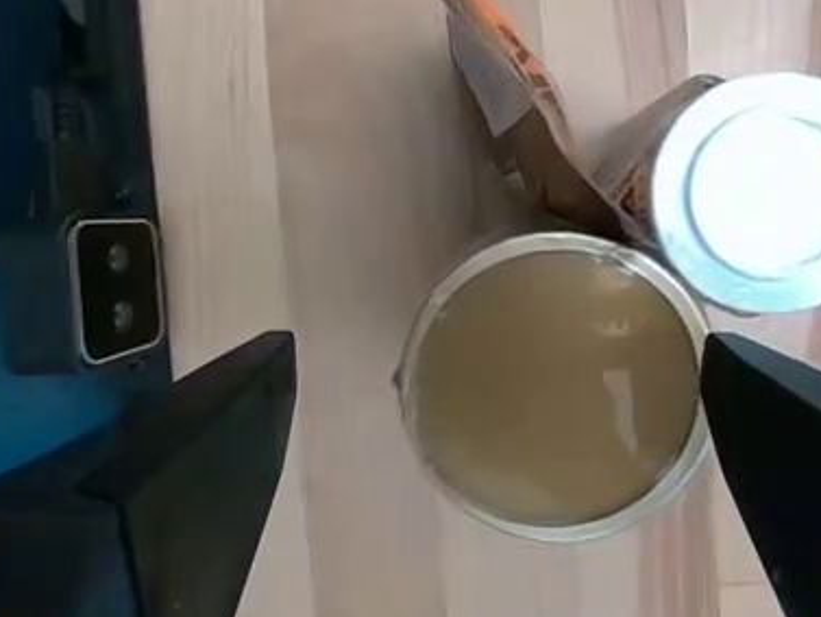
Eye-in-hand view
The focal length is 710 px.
Operator: Could you work out how far sideways the hand must move to line up with the tan-topped jar at (549,382) in cm?
Robot: right: 1.1 centimeters
Operator: With respect to the gripper, is the white-lidded jar at (774,188) located on the left or on the right?
Robot: right
Operator: Give the depth of the white-lidded jar at (774,188) relative to the camera. Report lengths in cm.
Robot: 12.7 centimeters
